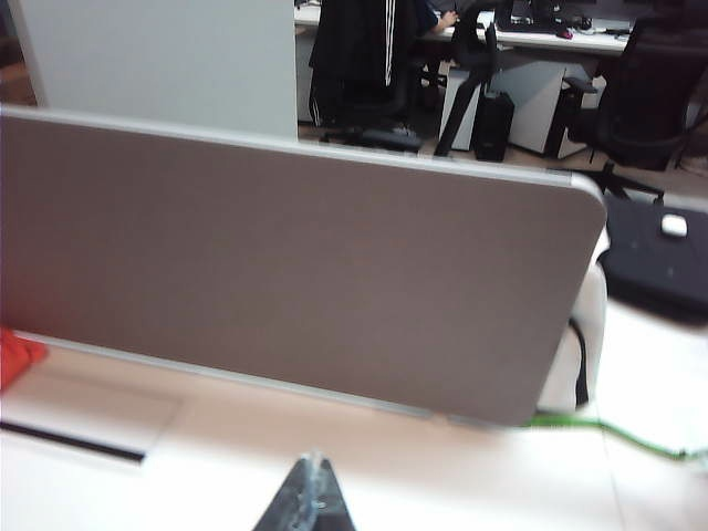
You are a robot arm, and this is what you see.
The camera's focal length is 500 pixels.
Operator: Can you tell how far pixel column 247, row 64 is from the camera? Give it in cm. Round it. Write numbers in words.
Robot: One hundred twenty-two centimetres
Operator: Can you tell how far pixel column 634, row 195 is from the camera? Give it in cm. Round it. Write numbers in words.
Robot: Two hundred ninety-four centimetres
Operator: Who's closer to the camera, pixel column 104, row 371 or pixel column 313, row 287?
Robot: Pixel column 313, row 287
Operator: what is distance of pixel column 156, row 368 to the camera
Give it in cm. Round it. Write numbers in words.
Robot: Sixty-eight centimetres
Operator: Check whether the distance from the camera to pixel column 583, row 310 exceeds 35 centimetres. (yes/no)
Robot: Yes
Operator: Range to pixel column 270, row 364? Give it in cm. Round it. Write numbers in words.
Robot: Sixty-three centimetres
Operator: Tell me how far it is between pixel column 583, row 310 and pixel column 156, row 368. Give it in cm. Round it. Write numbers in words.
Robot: Fifty-five centimetres
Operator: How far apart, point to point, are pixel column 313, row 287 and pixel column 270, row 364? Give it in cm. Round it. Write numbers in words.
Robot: Fifteen centimetres
